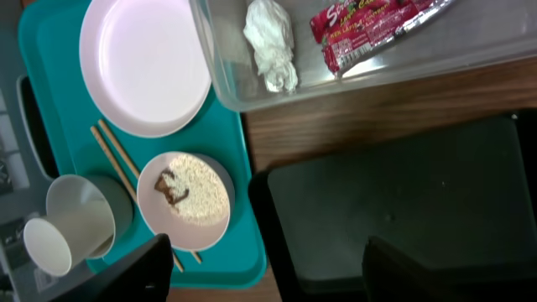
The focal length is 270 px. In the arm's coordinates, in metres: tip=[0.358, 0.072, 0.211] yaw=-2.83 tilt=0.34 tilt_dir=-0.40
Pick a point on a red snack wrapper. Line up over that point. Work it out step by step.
Red snack wrapper: at (358, 24)
Spot straight below the gripper: (318, 142)
Error right in the picture ≈ 0.034 m
Error up in the picture ≈ 0.115 m
Picture right, in the arm's axes = (cos(yaw), sin(yaw)) = (cos(-2.83), sin(-2.83)) = (-0.952, -0.307)
Picture up, in the arm's axes = (-sin(yaw), cos(yaw)) = (0.307, -0.952)
Move = error right * picture right + error up * picture up = 0.034 * (-0.952, -0.307) + 0.115 * (0.307, -0.952) = (0.003, -0.120) m
Goal = tip + move = (0.358, 0.072) + (0.003, -0.120) = (0.361, -0.048) m
Length of the move = sqrt(0.003^2 + (-0.120)^2) = 0.120 m
Lined up already (within 0.02 m)? 0.120 >= 0.02, so no
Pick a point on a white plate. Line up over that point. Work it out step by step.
White plate: at (143, 59)
Spot straight below the gripper: (318, 142)
Error right in the picture ≈ -0.216 m
Error up in the picture ≈ 0.092 m
Picture right, in the arm's axes = (cos(yaw), sin(yaw)) = (cos(-2.83), sin(-2.83)) = (-0.952, -0.307)
Picture up, in the arm's axes = (-sin(yaw), cos(yaw)) = (0.307, -0.952)
Move = error right * picture right + error up * picture up = -0.216 * (-0.952, -0.307) + 0.092 * (0.307, -0.952) = (0.234, -0.021) m
Goal = tip + move = (0.358, 0.072) + (0.234, -0.021) = (0.592, 0.051) m
Length of the move = sqrt(0.234^2 + (-0.021)^2) = 0.235 m
Lined up already (within 0.02 m)? 0.235 >= 0.02, so no
